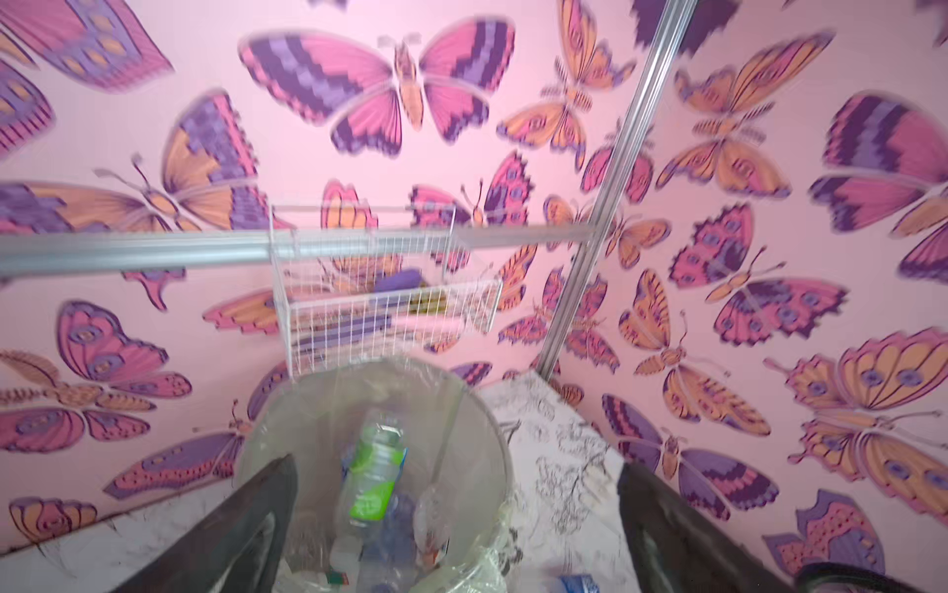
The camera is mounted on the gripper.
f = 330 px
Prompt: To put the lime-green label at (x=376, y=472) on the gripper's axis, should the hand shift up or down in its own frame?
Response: It's down in the gripper's frame.

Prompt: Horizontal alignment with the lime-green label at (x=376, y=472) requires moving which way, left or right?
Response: From what I can see, left.

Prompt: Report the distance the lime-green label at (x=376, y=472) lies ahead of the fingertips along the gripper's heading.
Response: About 7.2 inches.

